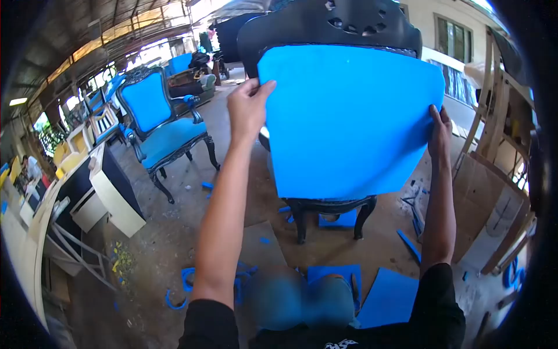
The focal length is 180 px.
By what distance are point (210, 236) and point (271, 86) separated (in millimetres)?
274

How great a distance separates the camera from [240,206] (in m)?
0.294

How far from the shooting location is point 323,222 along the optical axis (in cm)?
102.4

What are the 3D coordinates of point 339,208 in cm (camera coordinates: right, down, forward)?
(28.9, 15.5, 70.1)

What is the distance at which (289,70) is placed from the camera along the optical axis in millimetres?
285

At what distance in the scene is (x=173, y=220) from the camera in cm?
119.4

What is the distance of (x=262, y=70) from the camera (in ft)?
0.928

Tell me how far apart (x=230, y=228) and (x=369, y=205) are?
65.7 centimetres

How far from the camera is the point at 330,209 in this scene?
709mm

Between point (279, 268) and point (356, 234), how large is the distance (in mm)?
467

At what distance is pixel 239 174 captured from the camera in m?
0.285

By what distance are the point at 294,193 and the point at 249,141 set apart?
0.283 meters

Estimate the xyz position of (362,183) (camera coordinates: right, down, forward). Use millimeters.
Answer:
(262, 34, 462)

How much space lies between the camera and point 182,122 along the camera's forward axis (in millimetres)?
1455

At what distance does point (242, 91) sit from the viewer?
28.3 centimetres

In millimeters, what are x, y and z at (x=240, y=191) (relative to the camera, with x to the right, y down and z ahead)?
(-50, 33, 290)
